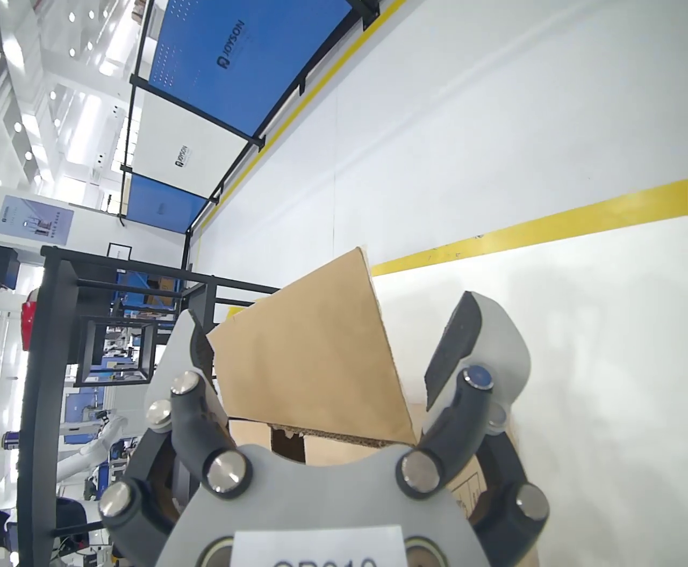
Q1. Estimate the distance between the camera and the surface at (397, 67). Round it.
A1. approximately 4 feet

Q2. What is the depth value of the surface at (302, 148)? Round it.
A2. approximately 7 feet

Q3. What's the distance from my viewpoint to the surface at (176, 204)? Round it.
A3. approximately 12 feet

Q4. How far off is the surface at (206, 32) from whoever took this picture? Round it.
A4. approximately 5 feet

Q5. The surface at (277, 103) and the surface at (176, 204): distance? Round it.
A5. approximately 7 feet

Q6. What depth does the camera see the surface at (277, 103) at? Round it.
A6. approximately 7 feet

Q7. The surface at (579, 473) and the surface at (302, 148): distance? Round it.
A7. approximately 7 feet

